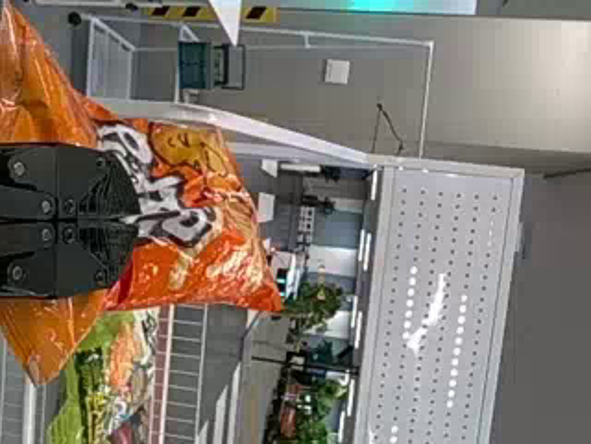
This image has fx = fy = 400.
- depth order the point at (547, 271) vs the point at (141, 119) - farther: The point at (547, 271).
- range delta the point at (564, 252) minus the point at (542, 80): 0.47 m.
- est. distance the point at (427, 380) to the point at (542, 80): 2.07 m.
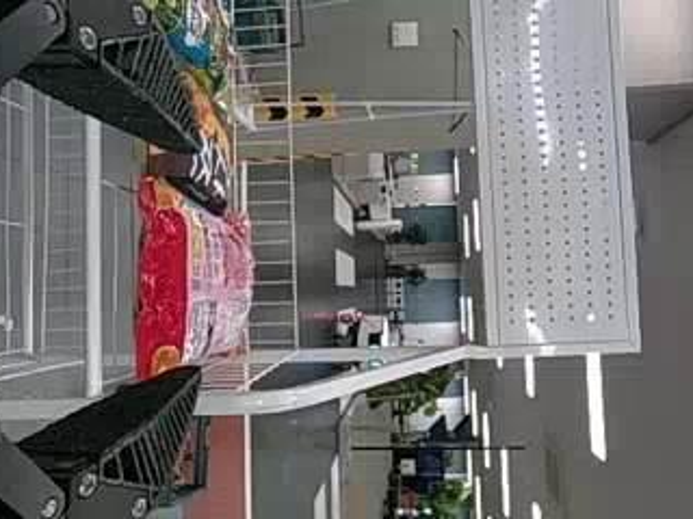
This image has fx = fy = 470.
- depth order the point at (421, 76) vs the point at (497, 50) - farther: The point at (421, 76).
- est. distance the point at (388, 63) to the point at (497, 50): 1.88 m.
